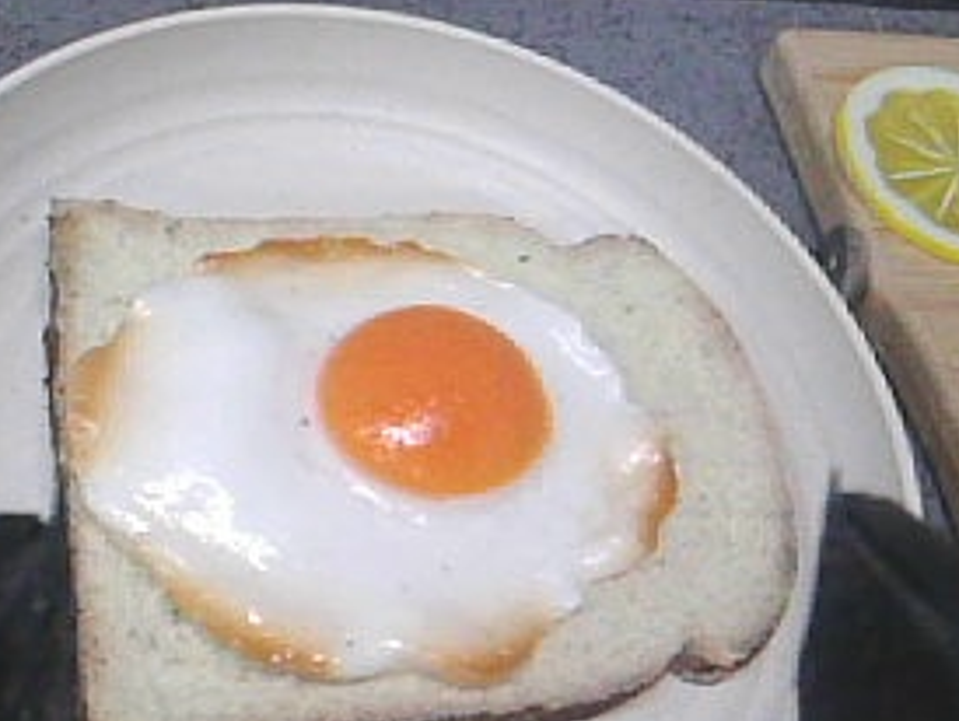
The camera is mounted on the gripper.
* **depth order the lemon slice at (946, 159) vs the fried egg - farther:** The lemon slice.
